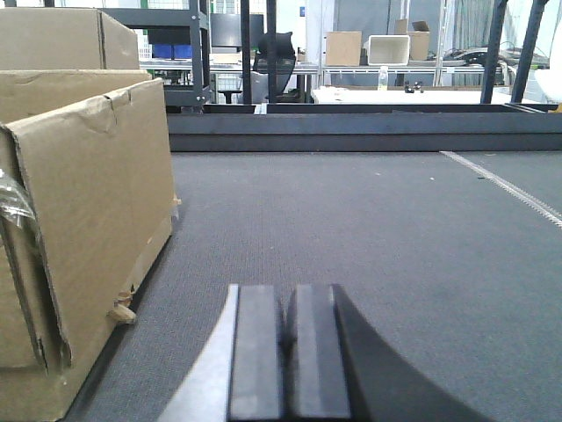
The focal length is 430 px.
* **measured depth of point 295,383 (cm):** 7.5
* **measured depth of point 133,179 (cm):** 39.4
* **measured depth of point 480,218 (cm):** 60.7
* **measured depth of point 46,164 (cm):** 24.5
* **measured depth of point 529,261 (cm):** 48.9
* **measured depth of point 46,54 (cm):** 88.4
